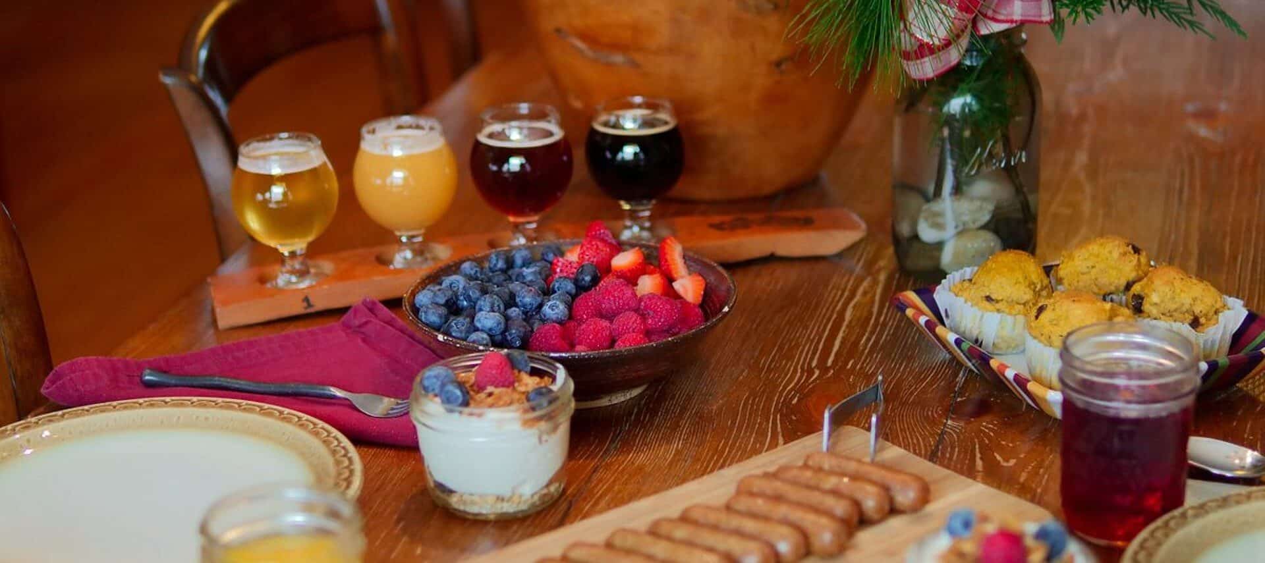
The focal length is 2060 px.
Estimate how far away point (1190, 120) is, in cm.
176.8
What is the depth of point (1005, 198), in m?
1.379
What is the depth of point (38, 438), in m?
1.154
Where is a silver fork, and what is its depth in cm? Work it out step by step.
Position in the image: (280, 388)
Edge pixels: (141, 373), (406, 406)
Apparent size = √((406 − 141)² + (406 − 373)²) = 267 px
Actual size ≈ 15.9 cm
Depth = focal length × actual size ÷ apparent size = 2060 × 15.9 ÷ 267 = 122.7 cm
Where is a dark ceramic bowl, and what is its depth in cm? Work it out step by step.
Position in the image: (611, 362)
Edge pixels: (421, 334), (727, 314)
Apparent size = √((727 − 421)² + (334 − 314)²) = 307 px
Actual size ≈ 18.0 cm
Depth = focal length × actual size ÷ apparent size = 2060 × 18.0 ÷ 307 = 120.8 cm
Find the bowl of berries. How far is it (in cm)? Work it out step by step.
Position in the image: (578, 307)
Edge pixels: (406, 305), (727, 310)
Apparent size = √((727 − 406)² + (310 − 305)²) = 321 px
Actual size ≈ 19.4 cm
Depth = focal length × actual size ÷ apparent size = 2060 × 19.4 ÷ 321 = 124.5 cm
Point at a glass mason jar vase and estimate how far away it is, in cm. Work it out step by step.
Position in the image: (968, 160)
Edge pixels: (935, 278), (1001, 33)
Apparent size = √((1001 − 935)² + (278 − 33)²) = 254 px
Actual size ≈ 17.0 cm
Depth = focal length × actual size ÷ apparent size = 2060 × 17.0 ÷ 254 = 137.9 cm
